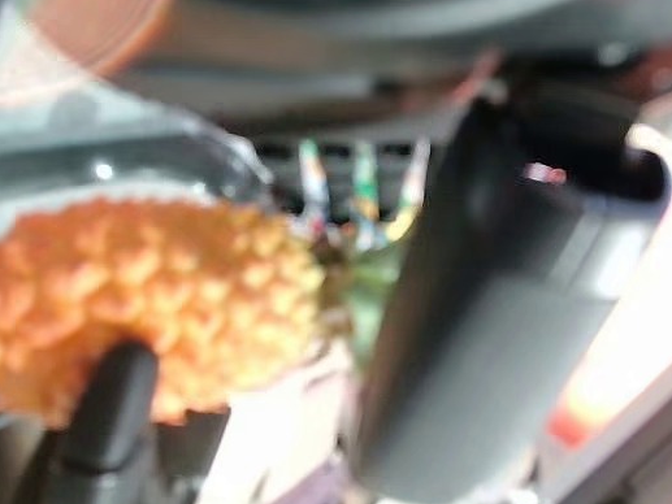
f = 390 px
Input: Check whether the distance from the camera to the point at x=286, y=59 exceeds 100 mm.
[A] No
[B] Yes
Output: [A]
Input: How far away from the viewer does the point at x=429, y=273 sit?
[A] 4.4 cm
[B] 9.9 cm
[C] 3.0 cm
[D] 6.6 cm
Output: [D]
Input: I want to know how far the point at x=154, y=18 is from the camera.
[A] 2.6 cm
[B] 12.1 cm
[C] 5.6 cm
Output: [C]
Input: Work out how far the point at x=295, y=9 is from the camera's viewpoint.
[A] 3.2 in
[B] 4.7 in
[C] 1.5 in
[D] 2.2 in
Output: [D]
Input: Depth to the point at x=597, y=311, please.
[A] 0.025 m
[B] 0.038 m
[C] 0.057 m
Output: [C]
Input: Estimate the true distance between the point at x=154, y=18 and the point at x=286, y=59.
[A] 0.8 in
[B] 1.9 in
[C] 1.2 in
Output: [A]
